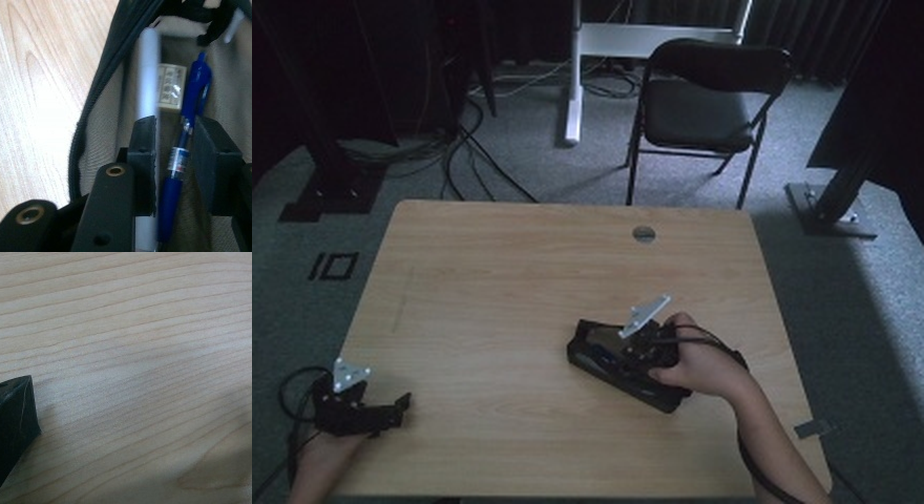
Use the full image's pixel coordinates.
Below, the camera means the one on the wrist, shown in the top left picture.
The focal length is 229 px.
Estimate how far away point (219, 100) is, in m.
0.169
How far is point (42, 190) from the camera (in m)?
0.155
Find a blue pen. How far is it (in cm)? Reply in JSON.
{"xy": [194, 86], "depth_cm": 16.3}
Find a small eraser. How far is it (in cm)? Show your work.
Position in the image: (171, 86)
Edges: (168, 109), (173, 64)
Span in pixels = sqrt((173 - 168)^2 + (109 - 64)^2) = 45 px
True span ≈ 3.3 cm
Depth = focal length * true span / span in pixels = 229 * 3.3 / 45 = 16.8 cm
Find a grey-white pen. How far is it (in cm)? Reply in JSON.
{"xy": [147, 68], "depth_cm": 15.0}
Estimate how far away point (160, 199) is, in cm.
14.8
